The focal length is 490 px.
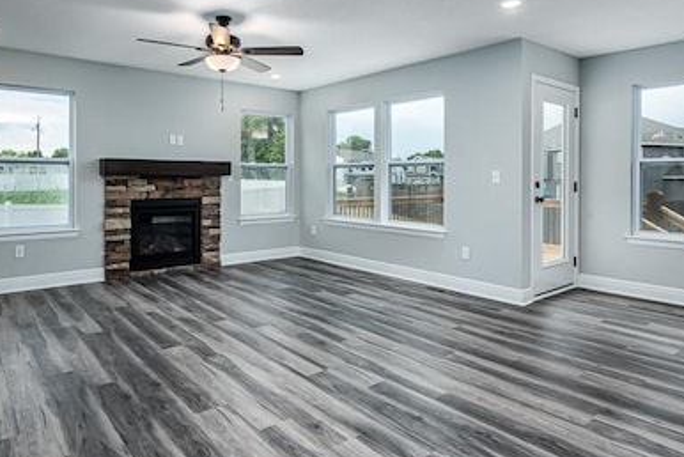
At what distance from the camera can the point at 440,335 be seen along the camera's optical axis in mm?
3953

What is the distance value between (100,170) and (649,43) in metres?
5.93

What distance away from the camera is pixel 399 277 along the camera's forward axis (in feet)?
19.7

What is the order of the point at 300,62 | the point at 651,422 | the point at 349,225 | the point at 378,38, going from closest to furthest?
the point at 651,422, the point at 378,38, the point at 300,62, the point at 349,225

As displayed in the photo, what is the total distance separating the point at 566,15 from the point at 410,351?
9.65 feet

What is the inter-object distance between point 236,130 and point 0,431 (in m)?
4.87

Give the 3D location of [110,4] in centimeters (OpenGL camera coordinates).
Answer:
(-177, 172, -343)

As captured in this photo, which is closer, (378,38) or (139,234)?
(378,38)

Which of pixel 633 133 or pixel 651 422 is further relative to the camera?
pixel 633 133

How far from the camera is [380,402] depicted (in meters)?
2.82

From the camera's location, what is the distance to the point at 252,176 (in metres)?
6.91

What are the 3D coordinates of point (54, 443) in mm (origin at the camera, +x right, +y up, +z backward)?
(-1354, -998, -2271)

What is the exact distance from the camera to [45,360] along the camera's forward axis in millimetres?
3219

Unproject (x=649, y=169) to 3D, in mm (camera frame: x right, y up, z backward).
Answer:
(3105, 638, -5226)

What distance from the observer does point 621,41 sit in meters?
4.78

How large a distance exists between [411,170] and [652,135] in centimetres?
244

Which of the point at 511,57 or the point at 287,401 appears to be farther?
the point at 511,57

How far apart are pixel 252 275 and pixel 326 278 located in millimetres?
932

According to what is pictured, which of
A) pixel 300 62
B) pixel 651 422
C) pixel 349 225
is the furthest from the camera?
pixel 349 225

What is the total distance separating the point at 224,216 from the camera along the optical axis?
6569 mm

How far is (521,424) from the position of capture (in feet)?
8.67

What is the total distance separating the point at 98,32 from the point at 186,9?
1.16 meters

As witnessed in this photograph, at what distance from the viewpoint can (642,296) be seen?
17.3 ft
